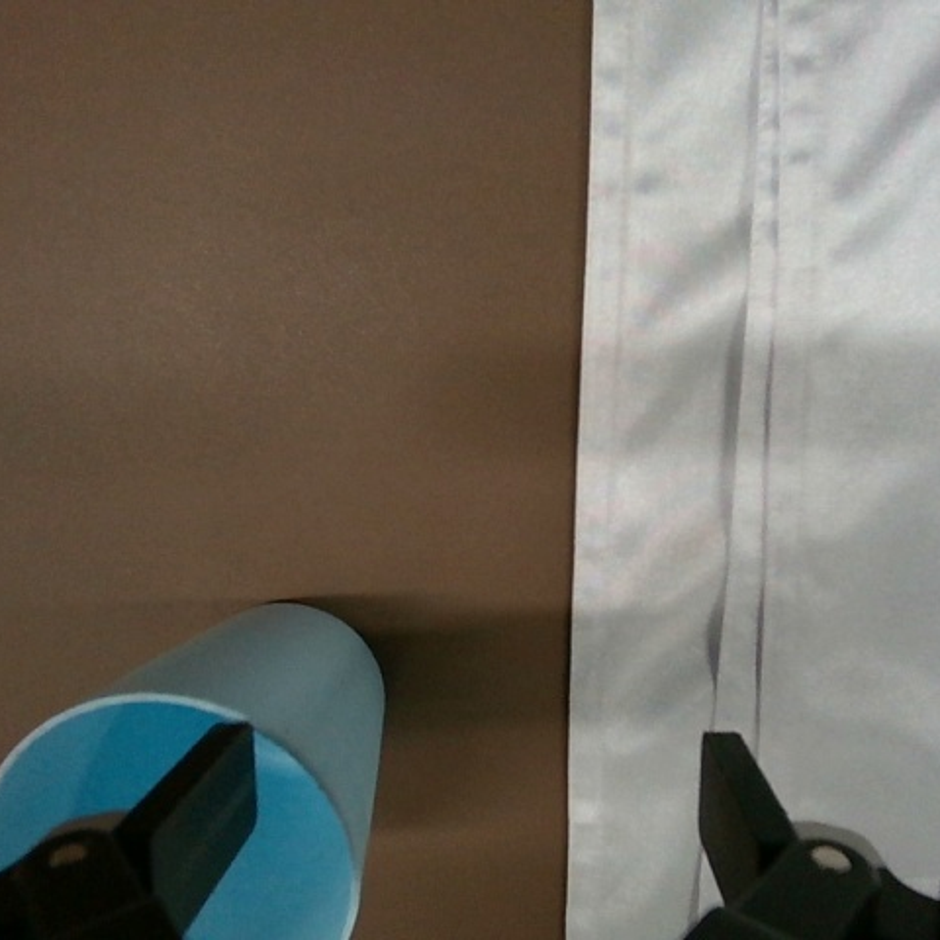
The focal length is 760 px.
[request] The gripper tips — how far from the light-blue plastic tumbler? [m] Digits only.
[reply] 0.052
[request] Quick check: fingertips to the cloth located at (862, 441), along the approach axis, how far? [m] Digits only.
[reply] 0.055
[request] How far above or below the gripper's pointing line is the cloth in the wrist camera image? [m]
[reply] up: 0.068
[request] On which side, left or right, of the fingers is the cloth?
[reply] right
